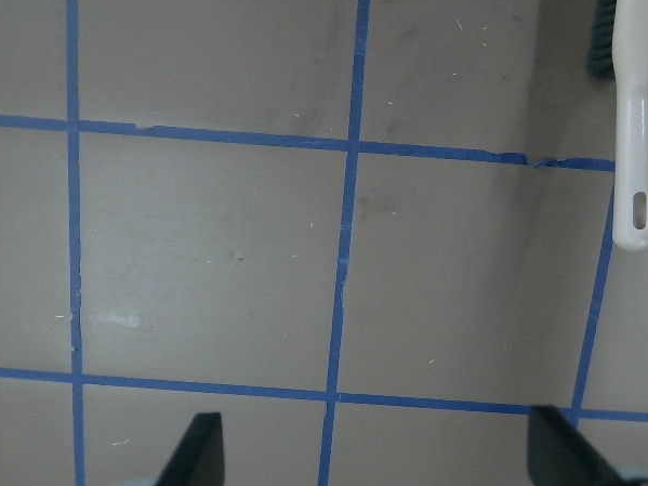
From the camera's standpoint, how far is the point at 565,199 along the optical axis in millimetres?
441

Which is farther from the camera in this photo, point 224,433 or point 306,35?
point 224,433

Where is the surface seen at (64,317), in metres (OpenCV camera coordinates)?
(-0.243, 0.070, 0.474)

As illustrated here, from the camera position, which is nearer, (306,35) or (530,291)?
(306,35)

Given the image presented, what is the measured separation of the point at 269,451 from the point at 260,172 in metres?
0.274

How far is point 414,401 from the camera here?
19.05 inches

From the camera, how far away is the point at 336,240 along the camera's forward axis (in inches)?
17.84

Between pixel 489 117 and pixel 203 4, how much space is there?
25.8 cm

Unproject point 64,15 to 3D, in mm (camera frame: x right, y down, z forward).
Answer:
(-216, -190, 420)

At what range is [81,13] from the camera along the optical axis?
419mm

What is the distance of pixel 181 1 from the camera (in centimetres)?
41.5

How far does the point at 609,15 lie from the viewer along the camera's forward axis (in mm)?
406

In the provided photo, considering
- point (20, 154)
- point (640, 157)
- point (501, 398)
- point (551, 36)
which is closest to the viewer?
point (640, 157)

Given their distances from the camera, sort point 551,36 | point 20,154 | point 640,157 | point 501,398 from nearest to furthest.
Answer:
1. point 640,157
2. point 551,36
3. point 20,154
4. point 501,398

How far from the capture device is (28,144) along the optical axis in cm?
44.2

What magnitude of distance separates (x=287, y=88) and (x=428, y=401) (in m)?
0.319

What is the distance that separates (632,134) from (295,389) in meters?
0.356

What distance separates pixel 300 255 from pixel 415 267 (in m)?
0.106

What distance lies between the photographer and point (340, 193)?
0.444 meters

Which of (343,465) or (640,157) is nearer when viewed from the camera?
(640,157)

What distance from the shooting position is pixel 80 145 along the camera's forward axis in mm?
441

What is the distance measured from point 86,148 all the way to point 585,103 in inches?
17.08

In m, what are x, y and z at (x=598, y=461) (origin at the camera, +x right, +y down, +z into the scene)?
(0.062, 0.050, 0.112)
